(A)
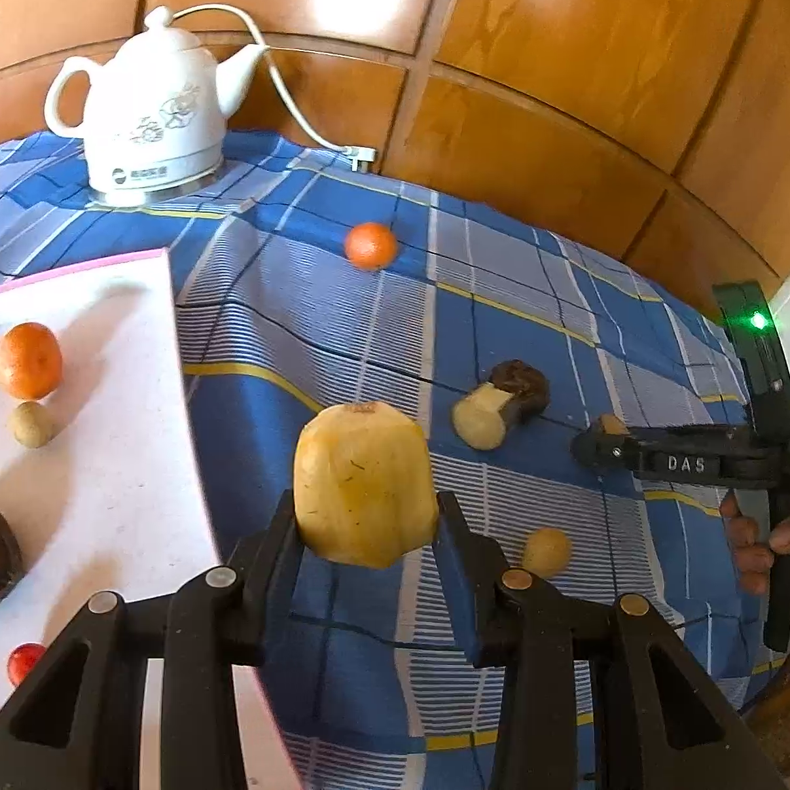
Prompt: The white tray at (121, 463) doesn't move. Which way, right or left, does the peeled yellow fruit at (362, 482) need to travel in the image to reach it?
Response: Left

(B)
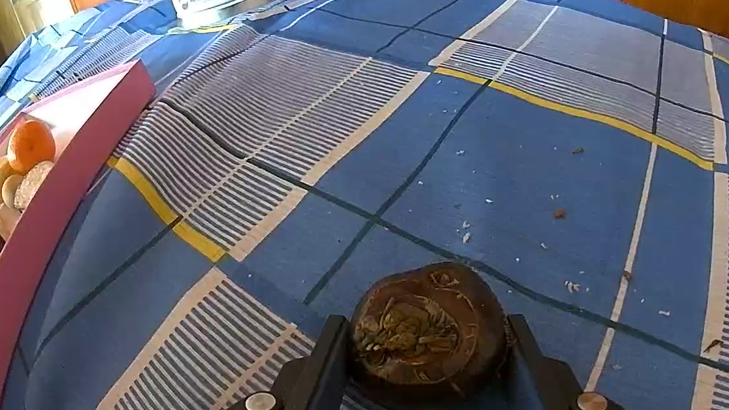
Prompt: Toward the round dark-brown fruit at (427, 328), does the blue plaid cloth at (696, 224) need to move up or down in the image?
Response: Down

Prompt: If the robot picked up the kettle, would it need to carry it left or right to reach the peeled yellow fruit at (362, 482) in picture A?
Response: Right

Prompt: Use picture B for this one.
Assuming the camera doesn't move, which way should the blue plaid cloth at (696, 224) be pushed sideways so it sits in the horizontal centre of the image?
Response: Left

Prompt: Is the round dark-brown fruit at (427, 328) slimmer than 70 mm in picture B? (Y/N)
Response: Y

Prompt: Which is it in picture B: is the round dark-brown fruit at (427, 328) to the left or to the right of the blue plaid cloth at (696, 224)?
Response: Left

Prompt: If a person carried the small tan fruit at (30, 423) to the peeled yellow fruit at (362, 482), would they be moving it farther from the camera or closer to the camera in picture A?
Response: Closer

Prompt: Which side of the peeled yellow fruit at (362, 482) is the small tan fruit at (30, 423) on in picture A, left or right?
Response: Left

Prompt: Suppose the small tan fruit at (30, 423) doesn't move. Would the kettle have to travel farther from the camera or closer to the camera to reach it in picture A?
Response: Closer

